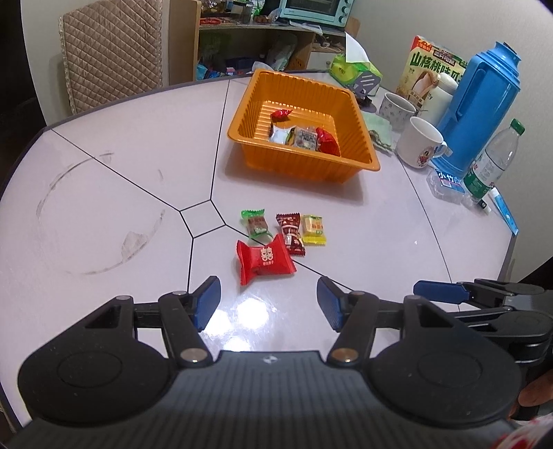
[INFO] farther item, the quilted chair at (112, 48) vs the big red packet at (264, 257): the quilted chair
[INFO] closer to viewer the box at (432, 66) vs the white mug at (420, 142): the white mug
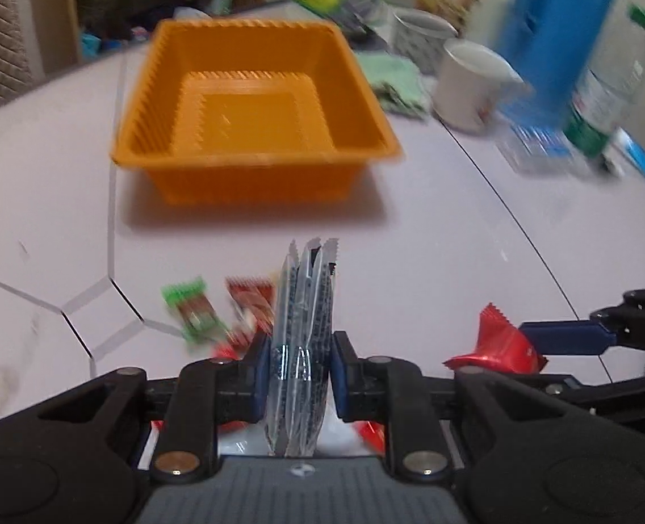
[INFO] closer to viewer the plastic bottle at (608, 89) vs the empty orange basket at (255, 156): the empty orange basket
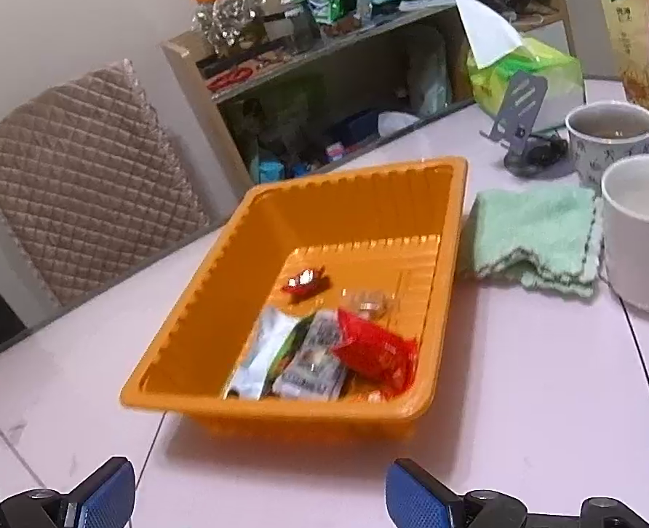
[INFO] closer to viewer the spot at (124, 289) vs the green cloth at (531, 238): the green cloth at (531, 238)
